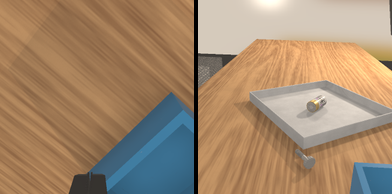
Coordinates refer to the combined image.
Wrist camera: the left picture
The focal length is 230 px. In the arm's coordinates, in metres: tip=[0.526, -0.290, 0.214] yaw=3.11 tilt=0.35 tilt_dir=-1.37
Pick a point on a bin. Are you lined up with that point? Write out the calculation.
Bin: at (175, 158)
Spot straight below the gripper: (115, 94)
Offset right in the image ~ 0.064 m
Offset up in the image ~ -0.069 m
Image right, in the arm's axes = (cos(yaw), sin(yaw)) = (cos(3.11), sin(3.11)) = (-1.000, 0.032)
Image up, in the arm's axes = (-sin(yaw), cos(yaw)) = (-0.032, -1.000)
Move = offset right * image right + offset up * image up = 0.064 * (-1.000, 0.032) + (-0.069) * (-0.032, -1.000) = (-0.062, 0.071) m
New position = tip + move = (0.526, -0.290) + (-0.062, 0.071) = (0.464, -0.219) m
Distance to move = sqrt((-0.062)**2 + 0.071**2) = 0.094 m
Lined up (within 0.02 m)? 0.094 >= 0.02, so no
